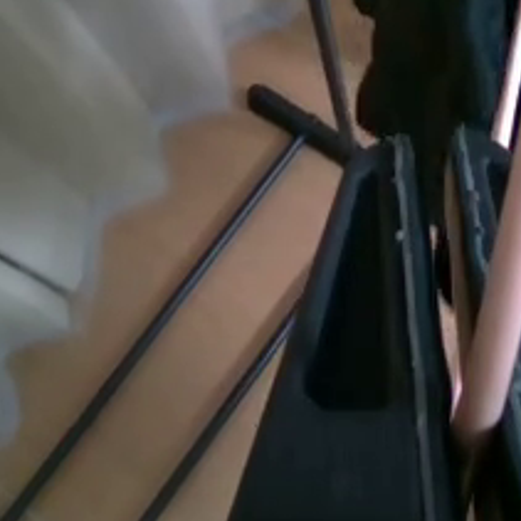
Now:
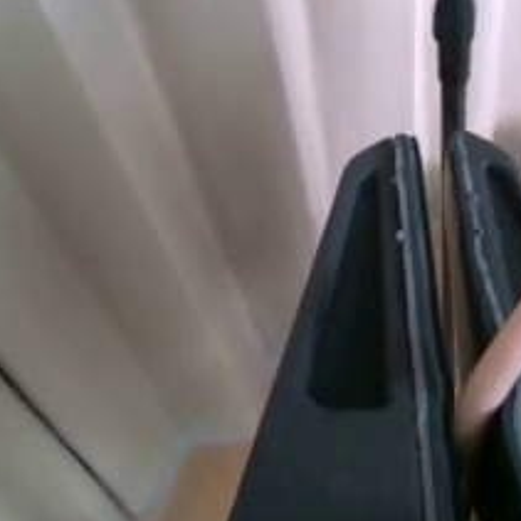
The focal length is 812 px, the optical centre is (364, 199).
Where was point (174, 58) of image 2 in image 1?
out of view
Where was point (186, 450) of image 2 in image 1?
[104, 221]
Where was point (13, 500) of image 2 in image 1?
out of view
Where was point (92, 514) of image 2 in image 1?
[24, 300]
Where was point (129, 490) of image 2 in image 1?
[55, 270]
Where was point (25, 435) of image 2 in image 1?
out of view
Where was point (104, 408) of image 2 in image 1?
[3, 201]
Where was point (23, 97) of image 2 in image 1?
out of view
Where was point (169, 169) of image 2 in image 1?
out of view
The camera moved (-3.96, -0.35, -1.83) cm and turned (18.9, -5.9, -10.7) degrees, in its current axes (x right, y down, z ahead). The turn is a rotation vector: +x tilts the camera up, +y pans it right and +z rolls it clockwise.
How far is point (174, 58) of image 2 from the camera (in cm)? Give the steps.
In image 1: out of view, so can't triangulate
Depth ≈ 83.5 cm
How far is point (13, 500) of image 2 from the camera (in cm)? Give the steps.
In image 1: out of view, so can't triangulate
Depth ≈ 100.2 cm
